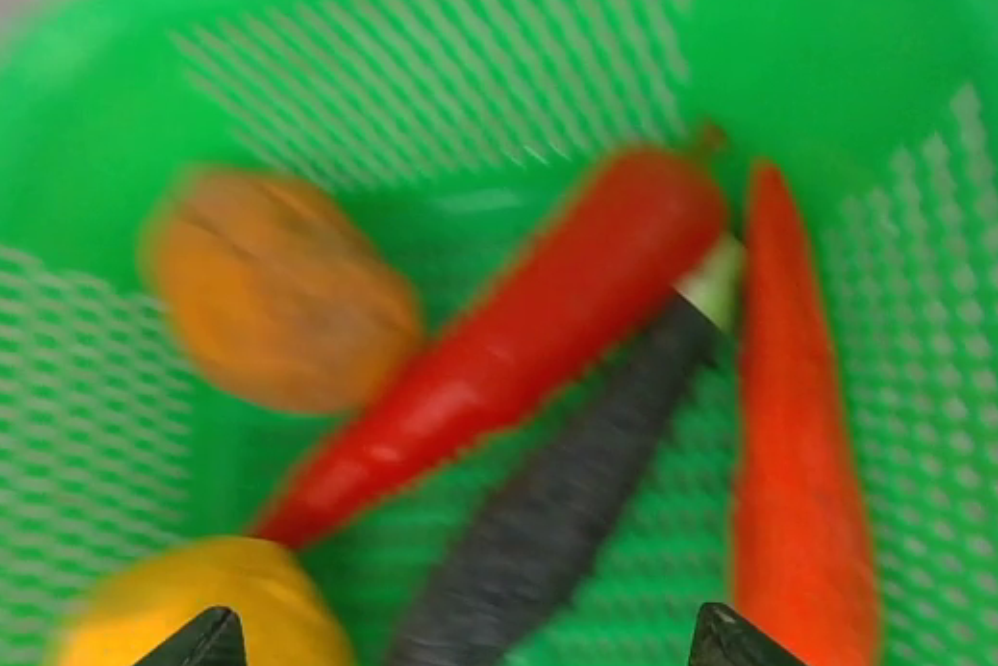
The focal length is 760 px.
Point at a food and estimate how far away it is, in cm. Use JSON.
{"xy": [500, 362], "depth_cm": 20.9}
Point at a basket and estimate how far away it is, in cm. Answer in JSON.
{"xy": [904, 25], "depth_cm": 15.5}
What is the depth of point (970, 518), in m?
0.15
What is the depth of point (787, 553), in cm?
18.1
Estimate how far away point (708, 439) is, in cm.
22.1
